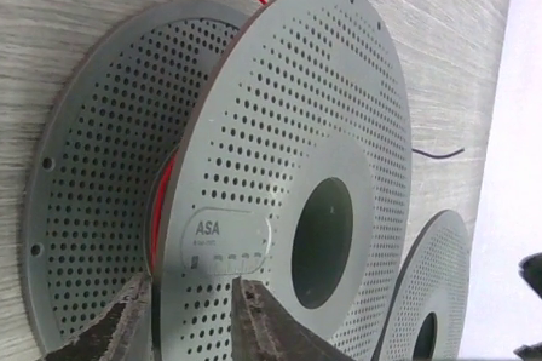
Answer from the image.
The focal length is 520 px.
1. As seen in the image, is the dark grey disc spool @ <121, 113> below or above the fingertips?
above
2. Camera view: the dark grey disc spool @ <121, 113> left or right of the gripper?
left
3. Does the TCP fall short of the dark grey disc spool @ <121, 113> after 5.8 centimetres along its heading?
yes
